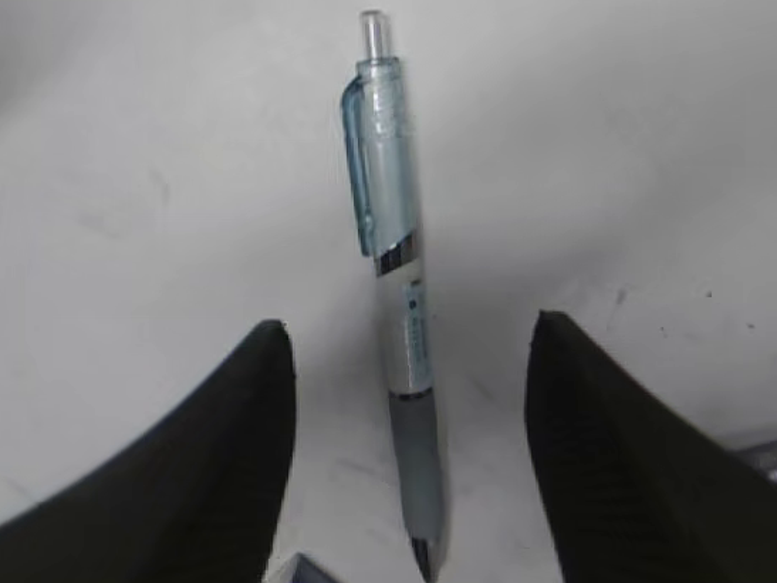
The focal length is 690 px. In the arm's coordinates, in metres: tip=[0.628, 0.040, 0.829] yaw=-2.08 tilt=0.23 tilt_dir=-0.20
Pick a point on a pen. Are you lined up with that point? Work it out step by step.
Pen: at (395, 280)
Where the gripper would land: (422, 296)
Gap right in the image: about -0.006 m
Gap up in the image: about 0.005 m
Image right, in the arm's axes = (cos(yaw), sin(yaw)) = (cos(-2.08), sin(-2.08)) = (-0.487, -0.873)
Image up, in the arm's axes = (-sin(yaw), cos(yaw)) = (0.873, -0.487)
Move = gap right * image right + gap up * image up = -0.006 * (-0.487, -0.873) + 0.005 * (0.873, -0.487) = (0.007, 0.003) m
Goal = tip + move = (0.628, 0.040) + (0.007, 0.003) = (0.635, 0.043) m
Distance to move = sqrt(0.007^2 + 0.003^2) = 0.008 m
Lined up (within 0.02 m)? 0.008 < 0.02, so yes
